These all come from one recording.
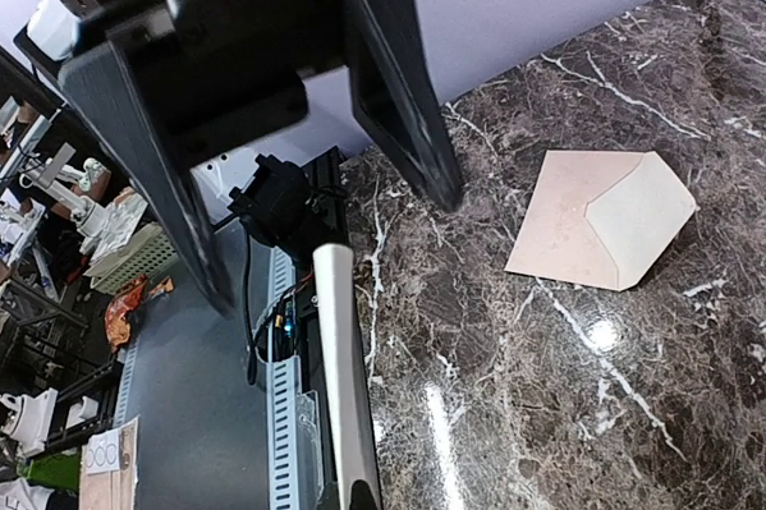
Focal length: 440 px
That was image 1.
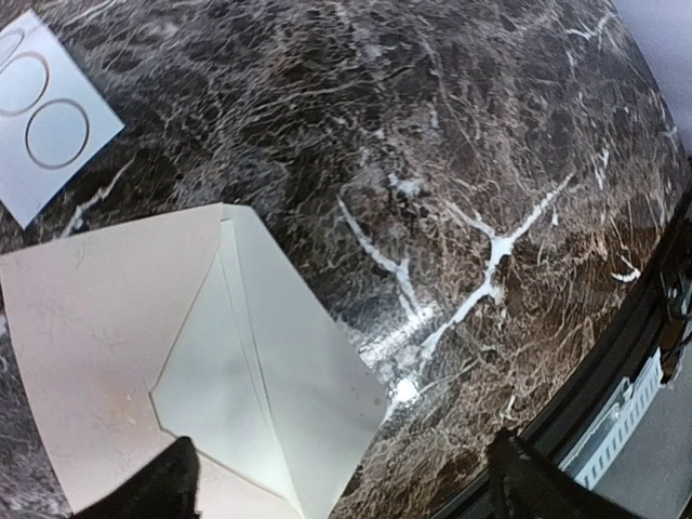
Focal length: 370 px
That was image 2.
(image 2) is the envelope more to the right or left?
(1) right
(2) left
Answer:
2
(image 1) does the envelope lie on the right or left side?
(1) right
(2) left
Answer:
1
